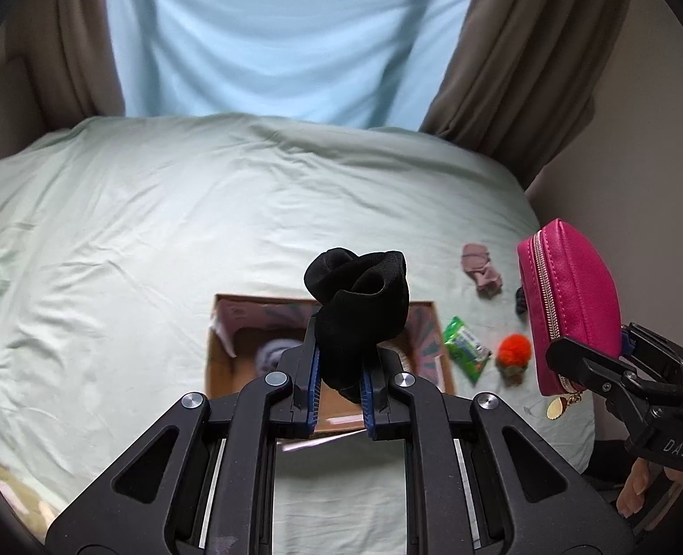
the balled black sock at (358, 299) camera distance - 8.8 centimetres
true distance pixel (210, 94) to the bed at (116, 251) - 62.8 centimetres
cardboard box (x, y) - (215, 364)
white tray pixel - white tray not found
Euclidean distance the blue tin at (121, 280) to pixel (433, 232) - can't see any blue tin
